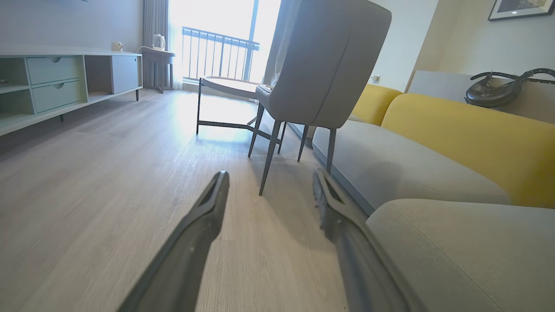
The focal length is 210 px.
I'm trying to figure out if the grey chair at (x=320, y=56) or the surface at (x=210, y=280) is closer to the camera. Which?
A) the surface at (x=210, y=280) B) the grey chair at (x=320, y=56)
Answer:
A
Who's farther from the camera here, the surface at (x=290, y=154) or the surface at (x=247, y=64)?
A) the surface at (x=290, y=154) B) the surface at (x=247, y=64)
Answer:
B
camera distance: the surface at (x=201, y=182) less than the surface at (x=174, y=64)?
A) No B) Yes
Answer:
B
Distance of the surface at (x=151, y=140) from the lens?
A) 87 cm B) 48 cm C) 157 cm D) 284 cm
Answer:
C
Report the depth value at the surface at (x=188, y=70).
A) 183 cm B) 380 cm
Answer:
B
